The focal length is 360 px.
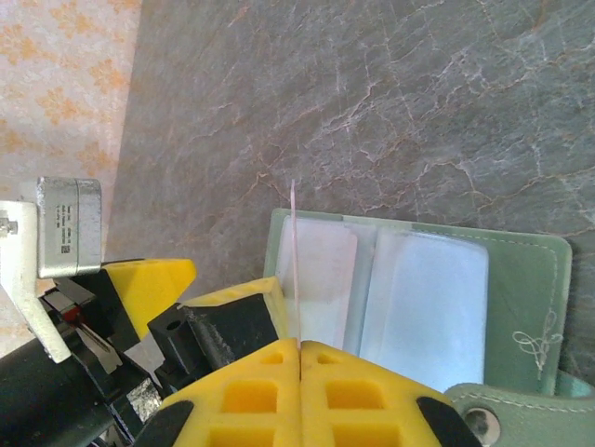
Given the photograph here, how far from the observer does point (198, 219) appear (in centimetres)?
33.4

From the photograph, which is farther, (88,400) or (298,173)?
(298,173)

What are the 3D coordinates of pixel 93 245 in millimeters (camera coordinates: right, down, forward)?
(-93, 11, 162)

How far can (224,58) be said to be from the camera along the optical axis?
335 mm

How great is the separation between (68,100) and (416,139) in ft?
2.02

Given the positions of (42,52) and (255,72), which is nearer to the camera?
(255,72)

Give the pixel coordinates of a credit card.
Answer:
(295, 252)

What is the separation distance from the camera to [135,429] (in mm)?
149

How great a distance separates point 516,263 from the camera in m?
0.13

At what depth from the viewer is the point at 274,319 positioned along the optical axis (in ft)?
0.58

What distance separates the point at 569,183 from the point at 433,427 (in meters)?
0.10

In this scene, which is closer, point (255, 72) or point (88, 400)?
point (88, 400)

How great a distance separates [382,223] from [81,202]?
13.5 centimetres

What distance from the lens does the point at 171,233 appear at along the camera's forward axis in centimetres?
38.1

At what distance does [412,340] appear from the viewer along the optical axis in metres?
0.15

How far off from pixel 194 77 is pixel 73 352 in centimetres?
31.3

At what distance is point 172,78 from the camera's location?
0.44m

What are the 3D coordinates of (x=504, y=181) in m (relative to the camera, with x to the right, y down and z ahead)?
(0.075, -0.015, 0.134)
